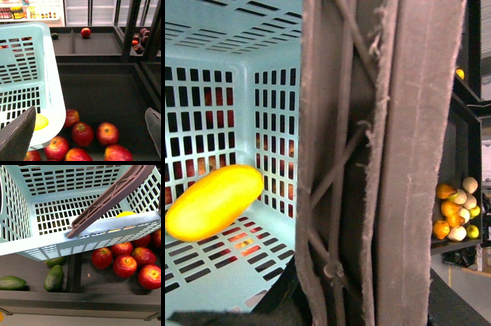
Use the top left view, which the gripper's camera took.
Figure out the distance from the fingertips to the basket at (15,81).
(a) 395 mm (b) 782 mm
a

